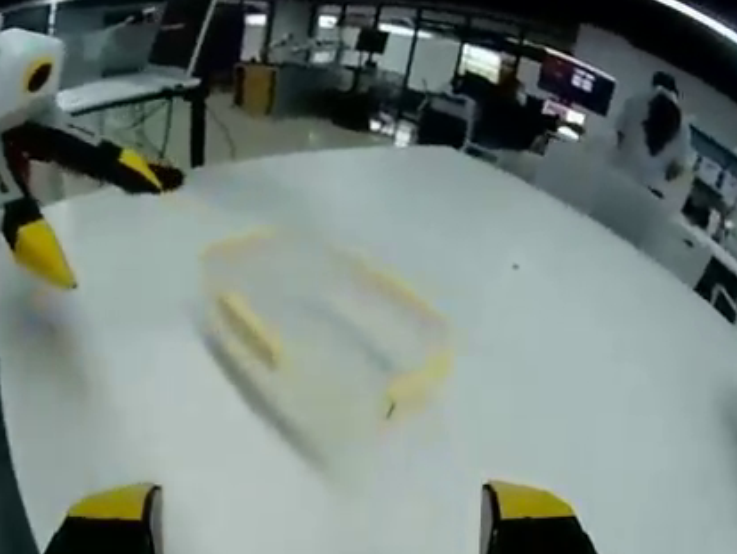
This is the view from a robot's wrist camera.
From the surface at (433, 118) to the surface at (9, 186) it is 359 centimeters.
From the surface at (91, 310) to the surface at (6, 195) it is 15 centimeters.
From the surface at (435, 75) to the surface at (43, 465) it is 540 centimeters.
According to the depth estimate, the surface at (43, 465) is 15 centimeters from the camera.
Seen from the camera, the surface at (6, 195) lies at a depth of 15 centimeters.
